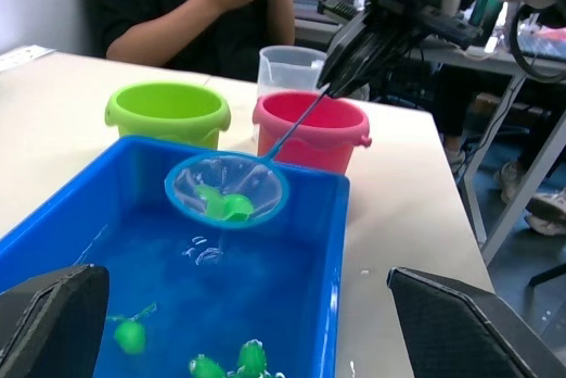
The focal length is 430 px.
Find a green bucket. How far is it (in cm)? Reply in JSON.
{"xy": [143, 104], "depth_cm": 46.4}
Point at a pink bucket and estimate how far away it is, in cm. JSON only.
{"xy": [321, 145], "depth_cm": 39.2}
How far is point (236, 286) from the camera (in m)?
0.328
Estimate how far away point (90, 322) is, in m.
0.087
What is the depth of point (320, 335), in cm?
21.1
